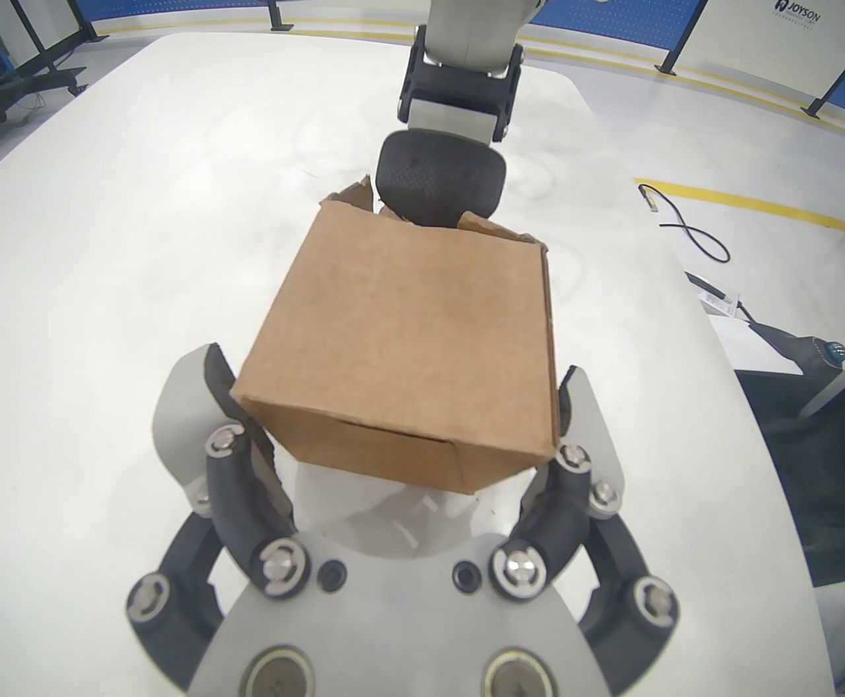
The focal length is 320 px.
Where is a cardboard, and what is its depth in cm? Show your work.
Position in the image: (403, 352)
Edge pixels: (275, 299), (556, 395)
Size in the image = sqrt((556 - 275)^2 + (395 - 299)^2) = 297 px
Physical size: about 8.2 cm
Distance from the camera = focal length * physical size / size in the image = 320 * 8.2 / 297 = 8.8 cm
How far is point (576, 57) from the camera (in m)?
2.196
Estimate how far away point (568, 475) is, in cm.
7.7
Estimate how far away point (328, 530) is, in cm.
13.1
